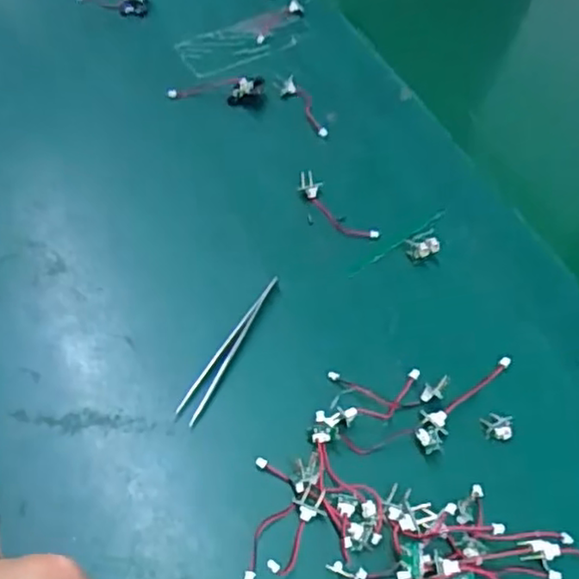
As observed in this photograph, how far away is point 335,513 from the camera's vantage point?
291mm

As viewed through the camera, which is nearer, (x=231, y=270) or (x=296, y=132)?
(x=231, y=270)

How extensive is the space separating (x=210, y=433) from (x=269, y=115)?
0.842ft

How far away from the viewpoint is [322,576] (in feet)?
0.89

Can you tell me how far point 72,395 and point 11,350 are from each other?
0.05 m

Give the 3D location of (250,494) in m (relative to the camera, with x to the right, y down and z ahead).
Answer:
(-0.020, 0.099, 0.292)

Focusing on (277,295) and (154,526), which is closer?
(154,526)

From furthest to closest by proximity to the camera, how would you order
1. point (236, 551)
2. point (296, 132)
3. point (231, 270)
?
point (296, 132)
point (231, 270)
point (236, 551)

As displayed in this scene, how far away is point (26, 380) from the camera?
317 millimetres

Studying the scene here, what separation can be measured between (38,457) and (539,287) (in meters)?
0.30

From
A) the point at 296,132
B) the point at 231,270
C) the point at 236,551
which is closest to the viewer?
the point at 236,551

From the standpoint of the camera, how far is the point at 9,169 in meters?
0.44

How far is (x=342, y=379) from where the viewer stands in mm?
342

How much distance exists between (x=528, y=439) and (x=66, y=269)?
0.27 meters

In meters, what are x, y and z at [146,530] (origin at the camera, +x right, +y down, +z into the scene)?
(-0.066, 0.112, 0.274)

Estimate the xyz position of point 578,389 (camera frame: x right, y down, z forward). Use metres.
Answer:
(0.147, 0.057, 0.363)

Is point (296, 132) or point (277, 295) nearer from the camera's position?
point (277, 295)

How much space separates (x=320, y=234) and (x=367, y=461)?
0.15m

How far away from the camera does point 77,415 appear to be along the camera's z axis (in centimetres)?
30.7

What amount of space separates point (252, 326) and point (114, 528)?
0.452 feet

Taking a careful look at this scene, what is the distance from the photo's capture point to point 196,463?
300 mm

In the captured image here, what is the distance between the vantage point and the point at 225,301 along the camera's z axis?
0.36 m

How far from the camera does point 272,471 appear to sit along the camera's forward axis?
301 mm
